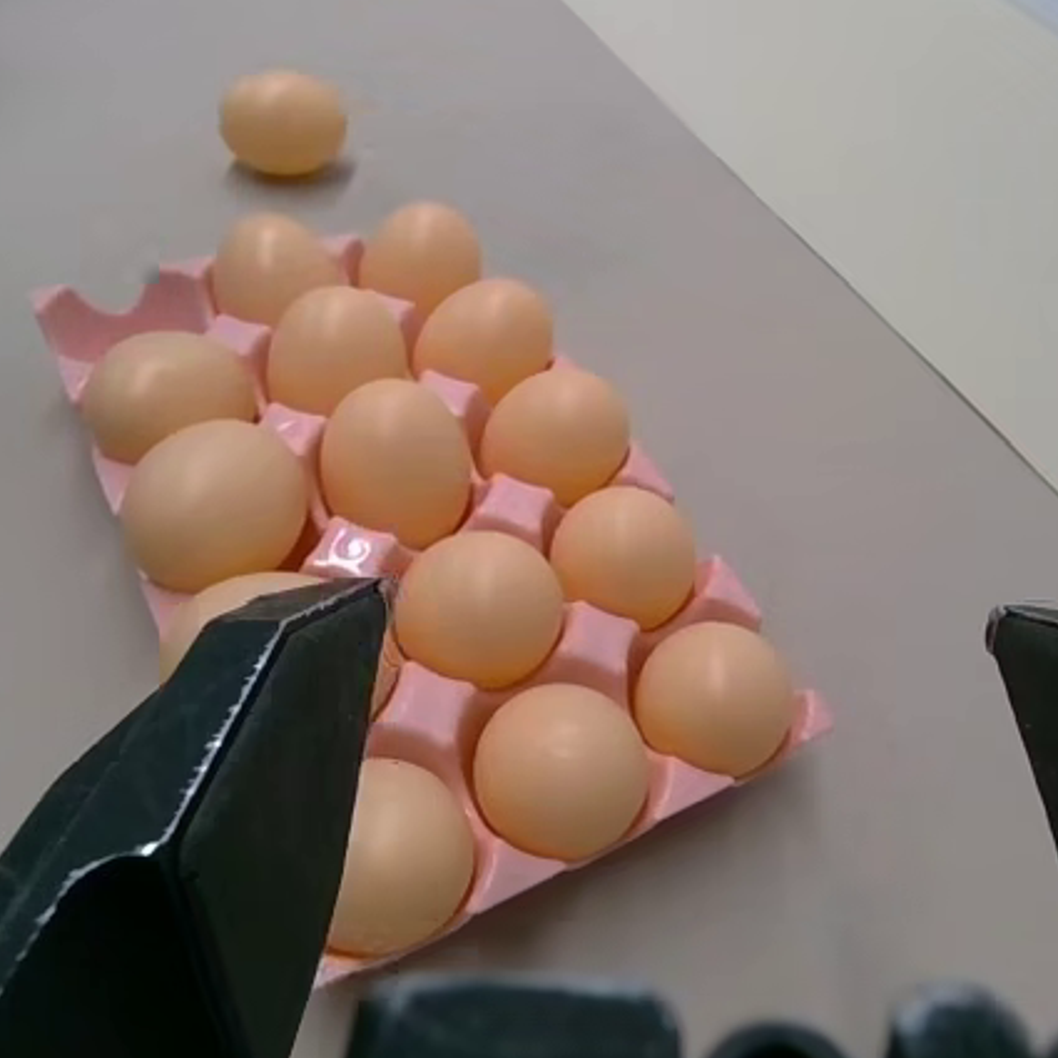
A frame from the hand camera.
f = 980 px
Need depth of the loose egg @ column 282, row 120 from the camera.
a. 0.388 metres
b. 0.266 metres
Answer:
a
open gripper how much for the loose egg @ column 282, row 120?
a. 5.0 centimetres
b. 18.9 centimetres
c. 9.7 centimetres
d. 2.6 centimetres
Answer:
a
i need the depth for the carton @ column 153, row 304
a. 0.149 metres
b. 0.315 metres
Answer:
b
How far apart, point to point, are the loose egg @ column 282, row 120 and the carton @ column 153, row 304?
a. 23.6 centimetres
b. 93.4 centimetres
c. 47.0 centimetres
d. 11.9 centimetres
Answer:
d
